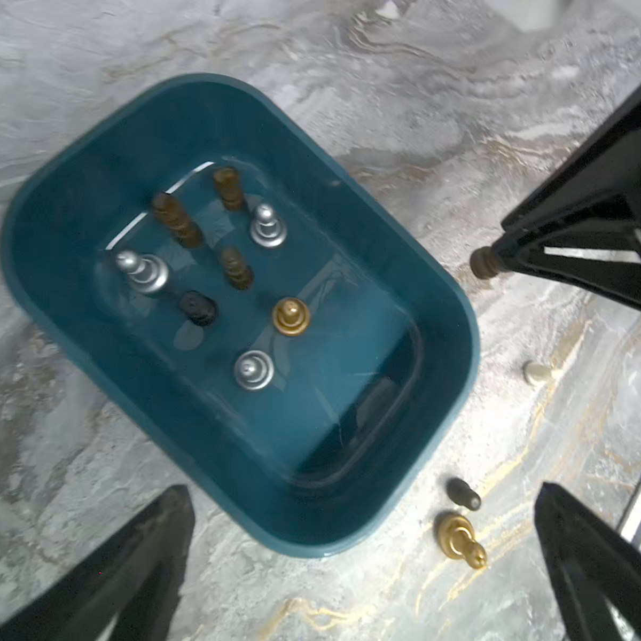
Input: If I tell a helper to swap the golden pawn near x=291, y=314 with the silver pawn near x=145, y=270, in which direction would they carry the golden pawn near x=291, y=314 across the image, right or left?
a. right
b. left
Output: b
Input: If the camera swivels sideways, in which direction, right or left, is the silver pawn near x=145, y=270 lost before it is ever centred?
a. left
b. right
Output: b
